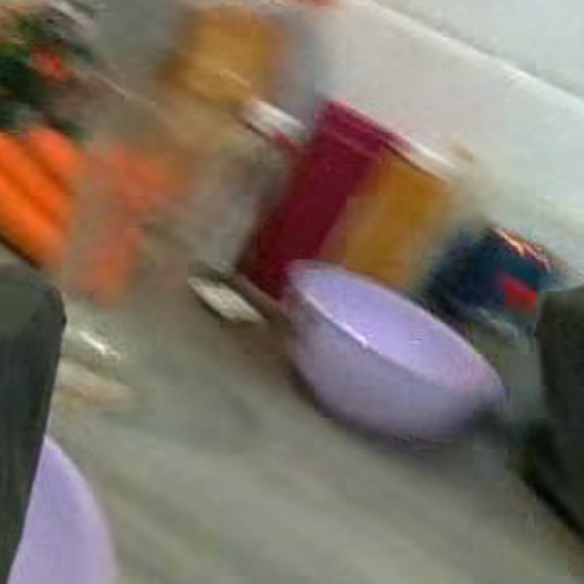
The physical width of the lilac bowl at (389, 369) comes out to 12.0 centimetres.
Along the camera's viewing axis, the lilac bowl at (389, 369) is 43.7 centimetres out.
